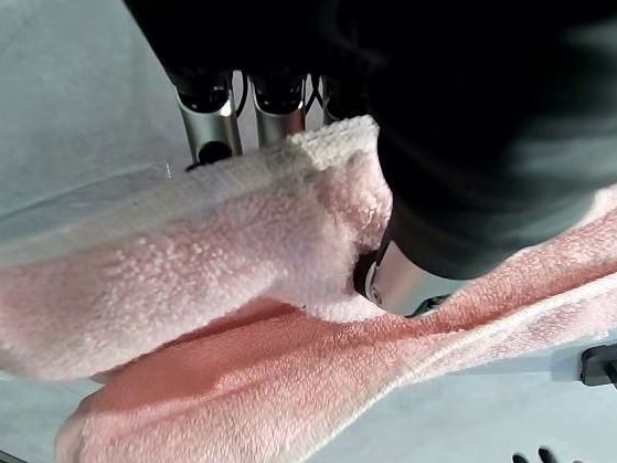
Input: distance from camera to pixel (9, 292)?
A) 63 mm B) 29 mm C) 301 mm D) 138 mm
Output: D
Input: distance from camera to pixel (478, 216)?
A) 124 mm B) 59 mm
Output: B
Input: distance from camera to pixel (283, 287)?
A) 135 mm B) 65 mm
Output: A
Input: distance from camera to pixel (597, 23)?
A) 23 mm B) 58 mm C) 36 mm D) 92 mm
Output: C
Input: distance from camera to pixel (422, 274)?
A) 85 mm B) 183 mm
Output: A
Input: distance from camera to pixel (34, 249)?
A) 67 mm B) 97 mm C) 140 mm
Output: C
